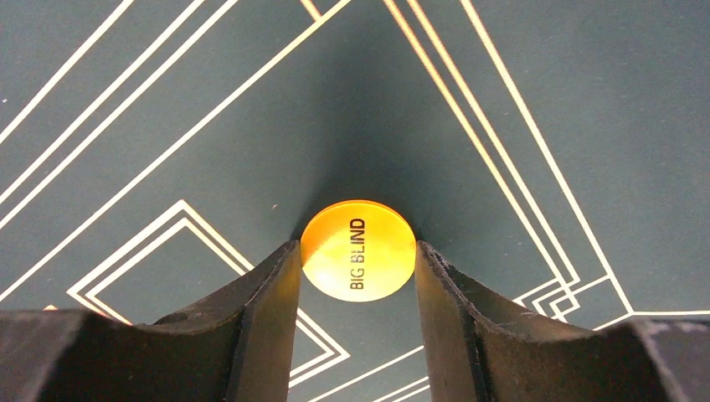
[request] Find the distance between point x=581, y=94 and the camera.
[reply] 122mm
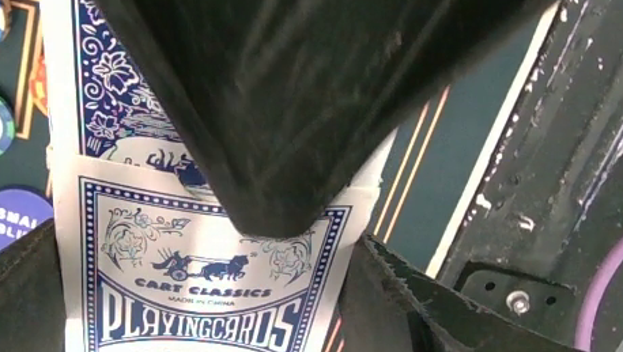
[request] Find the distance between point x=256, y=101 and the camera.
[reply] 72mm
